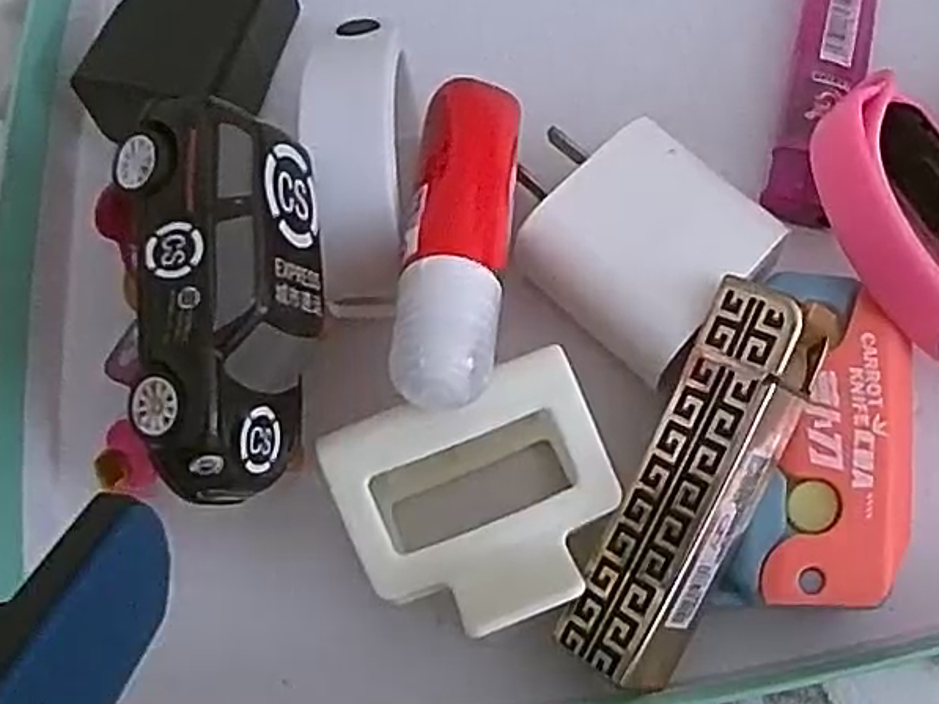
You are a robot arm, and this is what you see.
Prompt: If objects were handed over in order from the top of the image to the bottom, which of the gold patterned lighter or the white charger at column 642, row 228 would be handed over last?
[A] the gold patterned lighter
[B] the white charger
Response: A

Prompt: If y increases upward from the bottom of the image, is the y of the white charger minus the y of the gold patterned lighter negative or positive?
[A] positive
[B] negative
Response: A

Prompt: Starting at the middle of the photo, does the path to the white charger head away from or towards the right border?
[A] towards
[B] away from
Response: A

